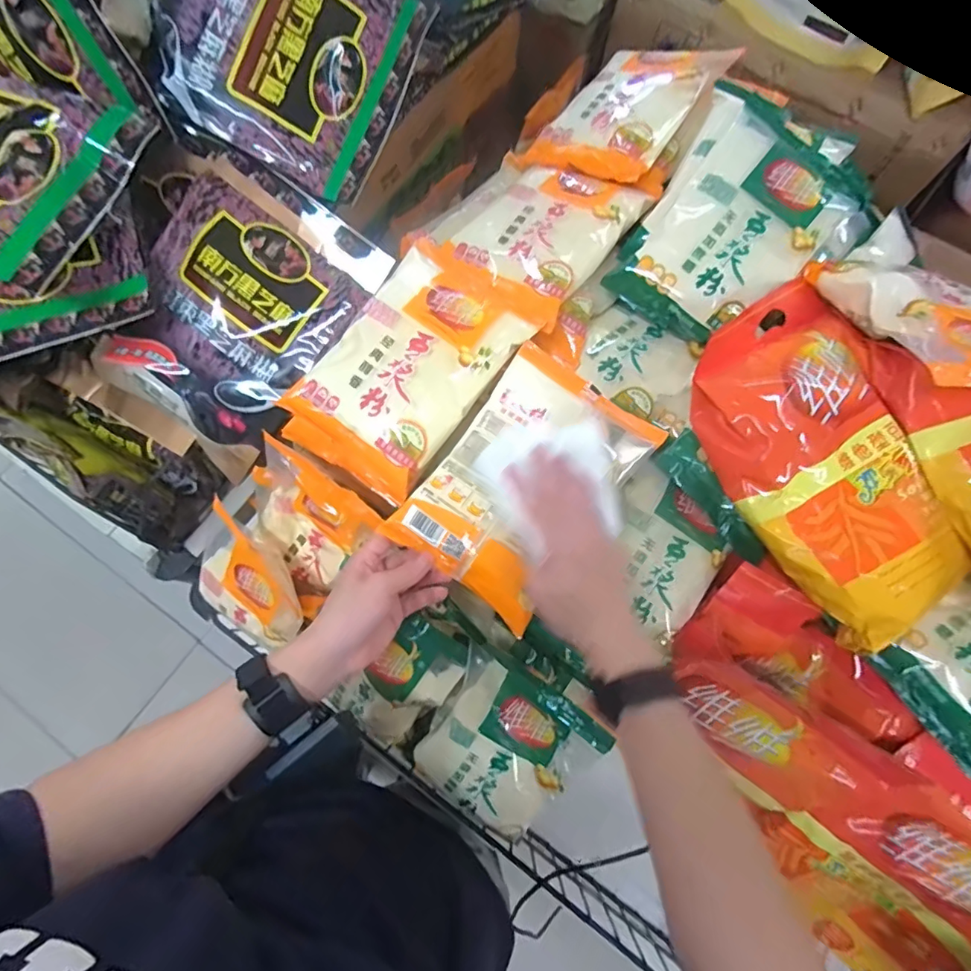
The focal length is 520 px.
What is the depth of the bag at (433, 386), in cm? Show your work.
Edges: (487, 270), (326, 463)
True size ≈ 25.6 cm
Apparent size = √((487 − 326)² + (463 − 270)²) = 251 px
Distance = focal length × true size ÷ apparent size = 520 × 25.6 ÷ 251 = 53.0 cm
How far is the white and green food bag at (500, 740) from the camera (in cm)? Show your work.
Edges: (469, 650), (605, 753)
True size ≈ 17.4 cm
Apparent size = √((605 − 469)² + (753 − 650)²) = 171 px
Distance = focal length × true size ÷ apparent size = 520 × 17.4 ÷ 171 = 52.9 cm
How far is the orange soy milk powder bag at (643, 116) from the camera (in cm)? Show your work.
Edges: (517, 164), (742, 49)
True size ≈ 29.7 cm
Apparent size = √((742 − 517)² + (164 − 49)²) = 253 px
Distance = focal length × true size ÷ apparent size = 520 × 29.7 ÷ 253 = 61.0 cm
